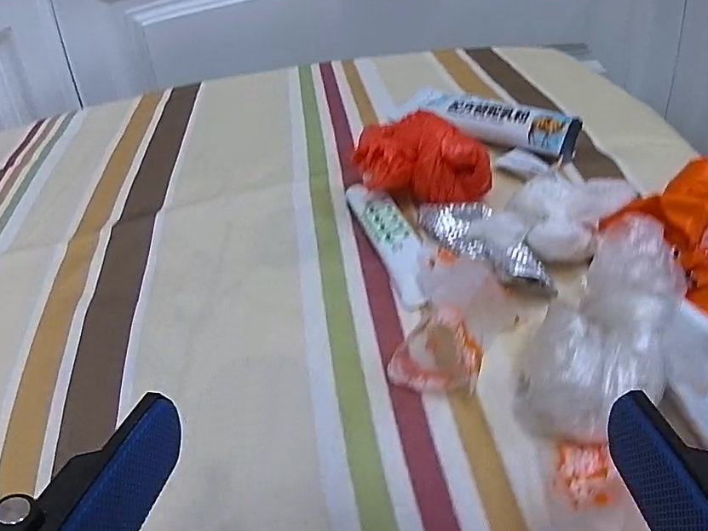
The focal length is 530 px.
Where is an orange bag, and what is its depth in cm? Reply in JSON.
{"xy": [420, 153], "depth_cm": 26.7}
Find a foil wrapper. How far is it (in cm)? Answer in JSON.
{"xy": [458, 227], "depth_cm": 25.2}
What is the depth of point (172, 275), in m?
0.256
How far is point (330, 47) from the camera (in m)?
0.582
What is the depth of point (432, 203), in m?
0.271
